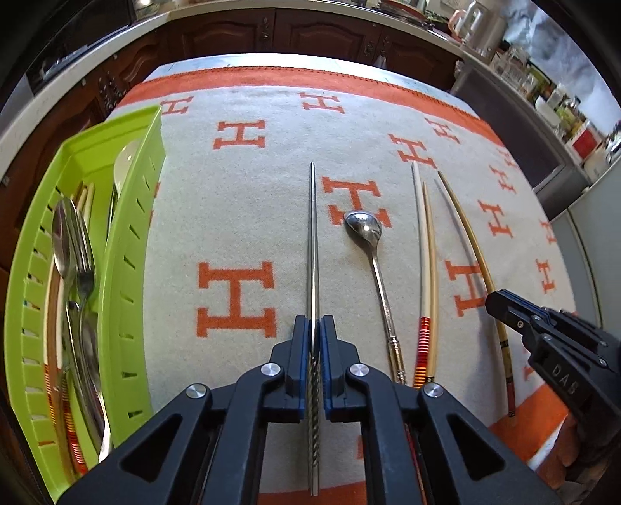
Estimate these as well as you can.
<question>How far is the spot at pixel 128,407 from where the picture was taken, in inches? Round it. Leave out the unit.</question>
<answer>3</answer>
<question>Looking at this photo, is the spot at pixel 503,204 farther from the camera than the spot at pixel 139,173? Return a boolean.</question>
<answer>True</answer>
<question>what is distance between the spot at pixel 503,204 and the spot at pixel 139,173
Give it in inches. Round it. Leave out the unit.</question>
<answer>14</answer>
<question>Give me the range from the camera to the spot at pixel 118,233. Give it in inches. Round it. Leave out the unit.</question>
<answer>4</answer>
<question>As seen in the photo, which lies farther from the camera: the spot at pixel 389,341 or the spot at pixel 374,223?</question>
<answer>spot at pixel 374,223</answer>
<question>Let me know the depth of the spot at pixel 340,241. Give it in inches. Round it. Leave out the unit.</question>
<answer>6</answer>
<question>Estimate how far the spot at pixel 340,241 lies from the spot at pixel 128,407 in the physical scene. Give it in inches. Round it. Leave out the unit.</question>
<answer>6</answer>
